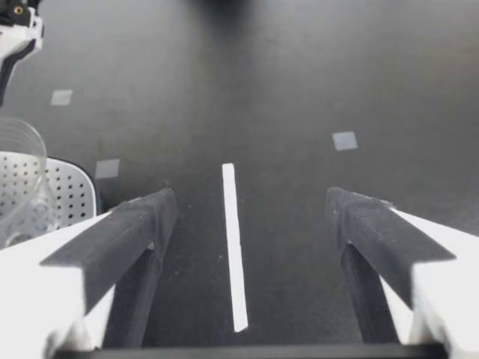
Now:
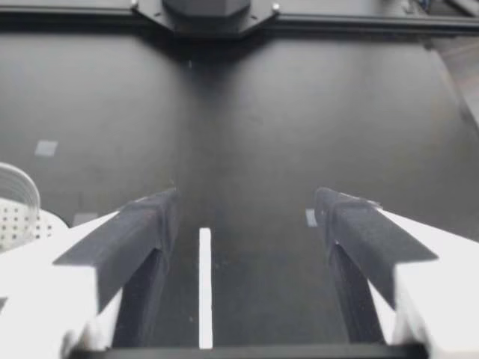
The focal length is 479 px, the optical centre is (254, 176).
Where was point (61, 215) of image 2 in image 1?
[81, 164]
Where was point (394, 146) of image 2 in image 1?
[429, 55]
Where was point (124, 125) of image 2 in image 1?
[137, 64]
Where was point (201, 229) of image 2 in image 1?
[224, 165]
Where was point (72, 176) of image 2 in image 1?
[89, 122]
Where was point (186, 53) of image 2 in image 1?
out of view
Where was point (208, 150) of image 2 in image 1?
[226, 81]
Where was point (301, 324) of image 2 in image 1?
[335, 254]
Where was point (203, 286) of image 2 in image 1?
[229, 223]
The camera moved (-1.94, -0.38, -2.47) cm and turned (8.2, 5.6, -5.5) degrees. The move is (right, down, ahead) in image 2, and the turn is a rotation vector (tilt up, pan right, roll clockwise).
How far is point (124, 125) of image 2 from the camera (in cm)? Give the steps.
Same point in image 1: (137, 64)
Lens distortion: small
Corrected for the turn = (137, 64) rotated by (-8.2, -5.6, 5.5) degrees = (98, 119)
Disparity in x = 98 - 124 = -26 px
Pixels from centre = 98 - 254 = -156 px
Depth = (focal length * move right - pixels from centre * move ahead) / disparity = (479 * (-1.94) - (-156) * (-2.47)) / (-26) = (-929.26 - 385.32) / (-26) = -1314.58 / (-26) = 50.6 cm
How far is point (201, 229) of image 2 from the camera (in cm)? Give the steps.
Same point in image 1: (224, 165)
Lens distortion: small
Corrected for the turn = (224, 165) rotated by (-8.2, -5.6, 5.5) degrees = (174, 229)
Disparity in x = 174 - 201 = -27 px
Pixels from centre = 174 - 254 = -80 px
Depth = (focal length * move right - pixels from centre * move ahead) / disparity = (479 * (-1.94) - (-80) * (-2.47)) / (-27) = (-929.26 - 197.6) / (-27) = -1126.86 / (-27) = 41.7 cm
